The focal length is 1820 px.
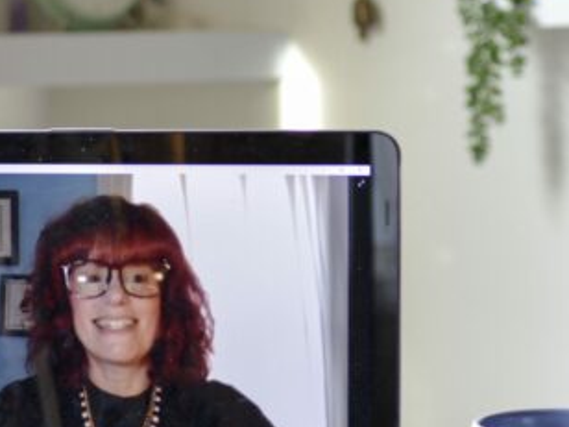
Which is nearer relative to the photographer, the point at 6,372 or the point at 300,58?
the point at 6,372

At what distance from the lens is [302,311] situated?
1.26 metres

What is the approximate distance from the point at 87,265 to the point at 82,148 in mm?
83

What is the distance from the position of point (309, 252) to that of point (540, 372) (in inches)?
58.7

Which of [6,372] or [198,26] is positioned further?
[198,26]

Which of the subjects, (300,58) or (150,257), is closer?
(150,257)

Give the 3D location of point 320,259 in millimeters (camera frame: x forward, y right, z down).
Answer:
(1256, 25, 32)

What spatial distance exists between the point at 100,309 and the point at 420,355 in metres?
1.50

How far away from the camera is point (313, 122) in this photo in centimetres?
273

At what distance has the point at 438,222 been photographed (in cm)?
271

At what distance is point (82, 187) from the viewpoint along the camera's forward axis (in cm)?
129

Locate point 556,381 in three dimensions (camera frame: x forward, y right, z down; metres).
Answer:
(2.69, 0.40, 0.25)

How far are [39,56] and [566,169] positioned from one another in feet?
2.53

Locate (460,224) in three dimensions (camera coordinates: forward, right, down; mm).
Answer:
(2703, 258, 17)

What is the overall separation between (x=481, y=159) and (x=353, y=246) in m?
1.42

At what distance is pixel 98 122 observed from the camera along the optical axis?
9.37 feet

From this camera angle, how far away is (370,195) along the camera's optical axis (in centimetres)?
125

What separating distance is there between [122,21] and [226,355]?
4.80ft

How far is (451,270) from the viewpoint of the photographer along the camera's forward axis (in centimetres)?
271

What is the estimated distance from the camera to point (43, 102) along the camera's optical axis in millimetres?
2822

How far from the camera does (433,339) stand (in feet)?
8.97
